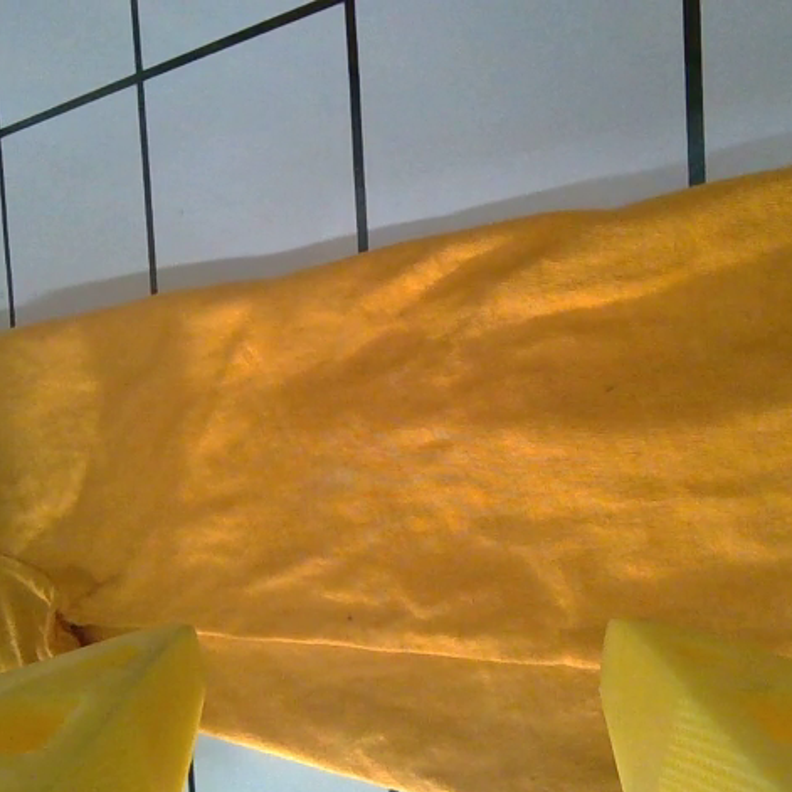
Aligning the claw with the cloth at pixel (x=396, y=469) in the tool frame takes 0.1 cm to the right and 4.0 cm down.
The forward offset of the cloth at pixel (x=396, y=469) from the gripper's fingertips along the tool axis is 11.5 cm.
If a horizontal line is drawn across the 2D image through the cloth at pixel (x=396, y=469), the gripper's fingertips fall below it.
